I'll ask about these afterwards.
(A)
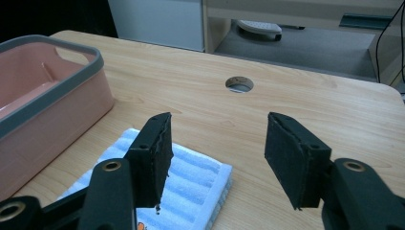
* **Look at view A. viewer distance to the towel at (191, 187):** 21.6 centimetres
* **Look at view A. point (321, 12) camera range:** 109.9 centimetres
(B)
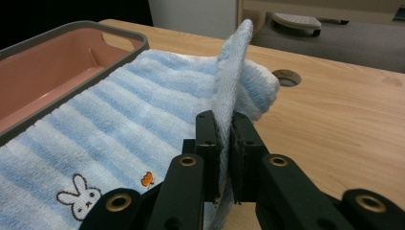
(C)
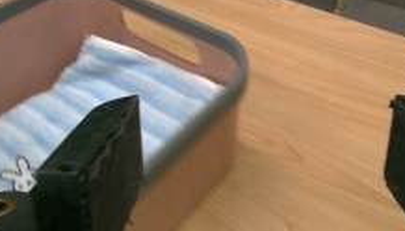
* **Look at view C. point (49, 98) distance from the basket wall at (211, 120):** 16.5 centimetres
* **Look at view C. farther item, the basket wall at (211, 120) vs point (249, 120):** point (249, 120)
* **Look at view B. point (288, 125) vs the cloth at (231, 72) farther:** point (288, 125)
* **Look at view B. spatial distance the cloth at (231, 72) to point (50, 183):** 11.4 centimetres
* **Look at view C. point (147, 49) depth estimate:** 31.6 centimetres
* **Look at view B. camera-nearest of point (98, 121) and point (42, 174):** point (42, 174)
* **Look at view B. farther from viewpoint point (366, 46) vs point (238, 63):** point (366, 46)
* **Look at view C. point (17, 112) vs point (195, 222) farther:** point (17, 112)
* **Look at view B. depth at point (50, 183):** 11.1 centimetres
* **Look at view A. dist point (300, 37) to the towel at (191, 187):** 186.5 centimetres
